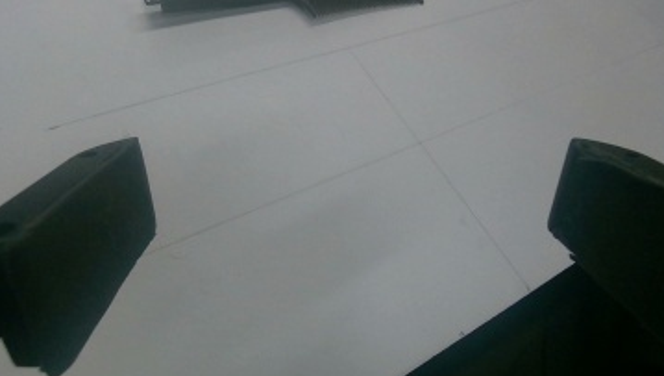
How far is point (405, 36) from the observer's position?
0.312m

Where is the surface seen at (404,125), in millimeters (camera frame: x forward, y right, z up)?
(266, 47, 41)

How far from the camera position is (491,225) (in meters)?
0.238

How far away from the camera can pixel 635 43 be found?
0.360 metres

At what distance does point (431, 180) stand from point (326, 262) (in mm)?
86

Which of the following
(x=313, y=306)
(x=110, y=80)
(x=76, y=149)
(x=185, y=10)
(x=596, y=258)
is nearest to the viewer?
(x=596, y=258)

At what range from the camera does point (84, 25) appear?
263 millimetres

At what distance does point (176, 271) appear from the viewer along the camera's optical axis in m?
0.194

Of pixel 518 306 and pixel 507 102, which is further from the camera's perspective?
pixel 507 102

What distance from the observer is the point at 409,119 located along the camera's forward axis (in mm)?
269

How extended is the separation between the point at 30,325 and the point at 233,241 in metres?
0.150

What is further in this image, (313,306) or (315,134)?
(315,134)

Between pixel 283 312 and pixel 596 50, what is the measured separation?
0.342m

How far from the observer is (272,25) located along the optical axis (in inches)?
11.54

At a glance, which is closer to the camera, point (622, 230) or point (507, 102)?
point (622, 230)

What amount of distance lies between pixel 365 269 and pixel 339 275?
1.4 centimetres

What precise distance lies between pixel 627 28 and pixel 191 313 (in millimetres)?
436

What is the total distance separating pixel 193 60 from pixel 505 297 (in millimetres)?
239

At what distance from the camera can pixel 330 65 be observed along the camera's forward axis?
0.282 metres

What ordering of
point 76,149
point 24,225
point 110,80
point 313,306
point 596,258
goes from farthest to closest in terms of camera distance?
point 110,80, point 76,149, point 313,306, point 596,258, point 24,225

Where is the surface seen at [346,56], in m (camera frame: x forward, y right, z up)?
(0.290, 0.011, 0.095)

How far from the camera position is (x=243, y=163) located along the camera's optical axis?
0.755 feet

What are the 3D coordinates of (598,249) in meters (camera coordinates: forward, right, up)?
(0.079, 0.052, -0.012)
